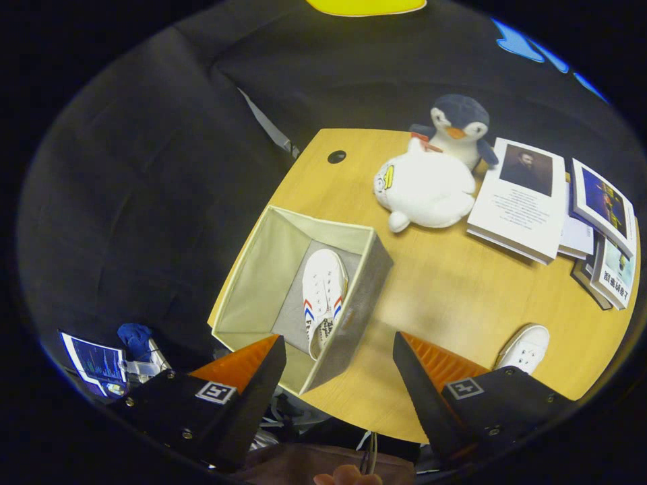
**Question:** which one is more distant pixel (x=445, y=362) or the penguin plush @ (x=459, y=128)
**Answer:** The penguin plush @ (x=459, y=128)

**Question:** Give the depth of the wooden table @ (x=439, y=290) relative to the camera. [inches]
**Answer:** About 13.7 in

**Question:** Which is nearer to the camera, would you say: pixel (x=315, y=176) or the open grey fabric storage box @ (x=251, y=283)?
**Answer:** The open grey fabric storage box @ (x=251, y=283)

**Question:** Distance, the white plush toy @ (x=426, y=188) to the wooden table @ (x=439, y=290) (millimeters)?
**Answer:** About 206 mm

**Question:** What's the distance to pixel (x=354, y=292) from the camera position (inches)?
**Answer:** About 9.9 in

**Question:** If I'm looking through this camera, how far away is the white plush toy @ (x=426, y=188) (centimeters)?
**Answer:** About 32.8 cm

